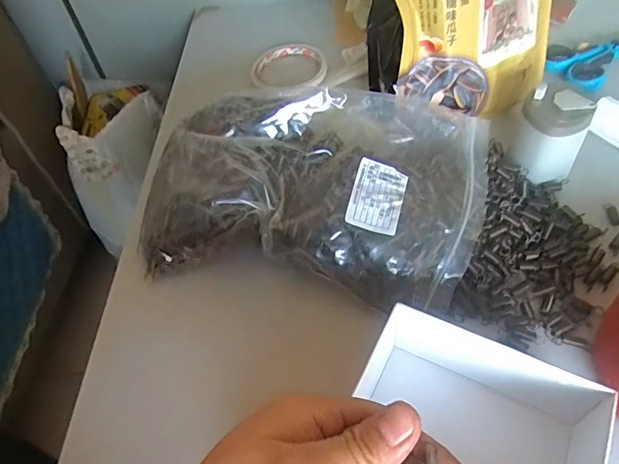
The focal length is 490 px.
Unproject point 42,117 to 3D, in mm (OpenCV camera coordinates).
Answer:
(-397, -172, 744)

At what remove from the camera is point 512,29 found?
43.7cm

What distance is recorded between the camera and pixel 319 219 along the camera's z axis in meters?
0.402

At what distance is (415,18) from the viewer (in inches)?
16.25

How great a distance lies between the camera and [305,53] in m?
0.593

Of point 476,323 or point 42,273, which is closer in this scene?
point 476,323

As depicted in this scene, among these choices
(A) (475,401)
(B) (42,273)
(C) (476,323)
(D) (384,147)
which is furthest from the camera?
(B) (42,273)

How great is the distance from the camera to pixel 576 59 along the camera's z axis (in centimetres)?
52.8

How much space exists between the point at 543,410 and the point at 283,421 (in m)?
0.206

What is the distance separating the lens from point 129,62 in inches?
30.06

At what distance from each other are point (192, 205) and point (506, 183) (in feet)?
0.867

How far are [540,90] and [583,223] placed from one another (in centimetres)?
11.9

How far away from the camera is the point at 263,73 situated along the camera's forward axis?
59.2 cm

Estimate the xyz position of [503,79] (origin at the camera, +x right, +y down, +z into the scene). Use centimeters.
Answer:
(18.3, -14.4, 46.1)

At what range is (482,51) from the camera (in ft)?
1.419

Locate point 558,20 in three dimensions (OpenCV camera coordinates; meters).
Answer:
(0.295, -0.251, 0.579)

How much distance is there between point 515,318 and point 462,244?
0.071 meters

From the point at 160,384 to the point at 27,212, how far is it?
46.0cm

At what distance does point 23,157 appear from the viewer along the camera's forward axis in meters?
0.724

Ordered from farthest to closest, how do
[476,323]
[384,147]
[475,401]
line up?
[384,147], [476,323], [475,401]

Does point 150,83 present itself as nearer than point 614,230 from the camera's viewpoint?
No

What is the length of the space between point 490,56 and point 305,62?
227 mm
